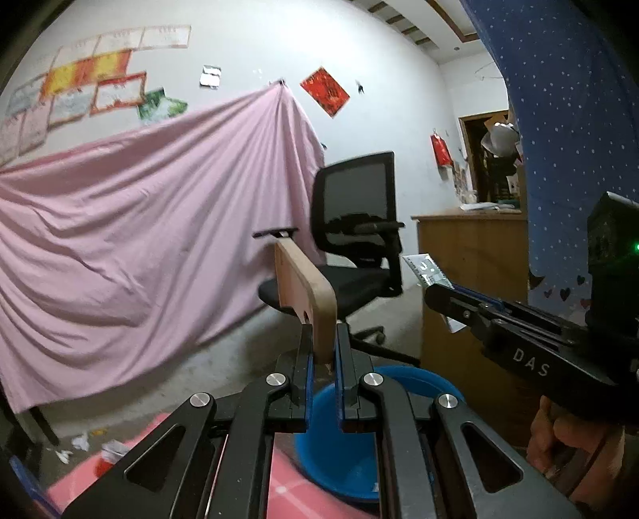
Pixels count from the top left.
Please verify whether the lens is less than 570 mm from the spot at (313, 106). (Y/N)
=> N.
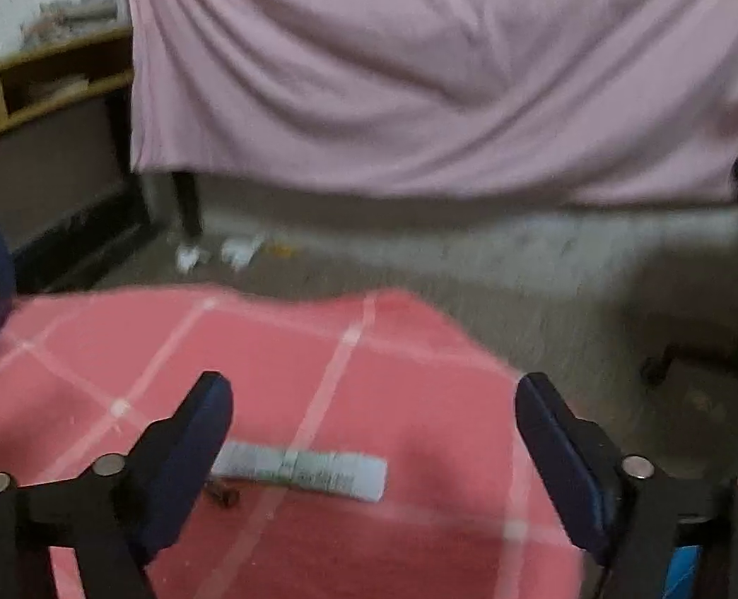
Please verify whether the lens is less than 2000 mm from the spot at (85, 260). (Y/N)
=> Y.
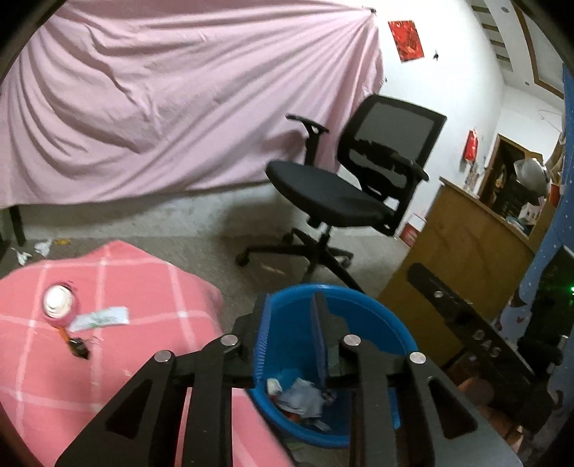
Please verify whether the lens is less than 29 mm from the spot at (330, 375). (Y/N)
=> N.
